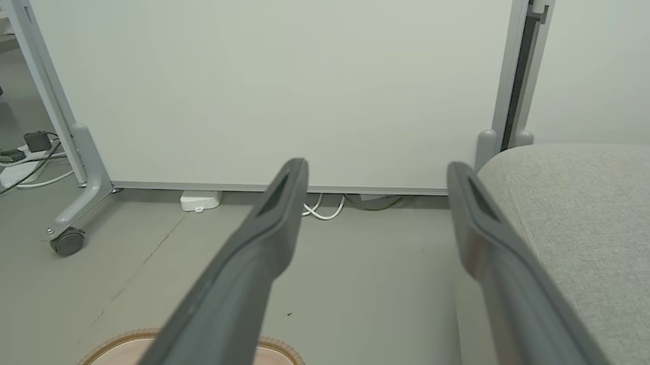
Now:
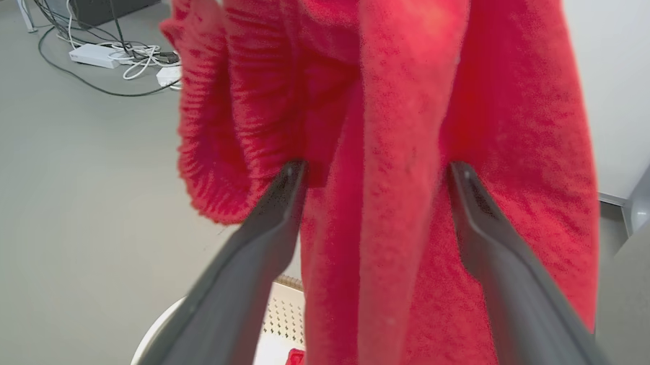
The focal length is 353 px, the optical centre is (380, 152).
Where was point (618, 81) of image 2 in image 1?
[432, 97]
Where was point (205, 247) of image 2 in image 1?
[80, 338]
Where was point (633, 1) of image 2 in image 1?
[421, 36]
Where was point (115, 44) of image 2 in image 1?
out of view
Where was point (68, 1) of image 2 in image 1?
out of view
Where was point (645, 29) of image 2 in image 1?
[437, 55]
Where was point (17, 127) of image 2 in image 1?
out of view
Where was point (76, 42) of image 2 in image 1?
out of view
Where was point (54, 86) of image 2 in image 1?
out of view
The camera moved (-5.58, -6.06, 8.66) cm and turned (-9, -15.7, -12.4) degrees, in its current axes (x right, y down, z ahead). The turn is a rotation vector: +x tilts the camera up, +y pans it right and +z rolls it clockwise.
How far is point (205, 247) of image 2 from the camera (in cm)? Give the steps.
Match in image 1: (80, 338)
Lens distortion: too large to triangulate
Depth by eye ≈ 66.9 cm
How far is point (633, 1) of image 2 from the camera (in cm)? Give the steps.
Match in image 1: (421, 36)
Lens distortion: too large to triangulate
Depth by eye ≈ 49.5 cm
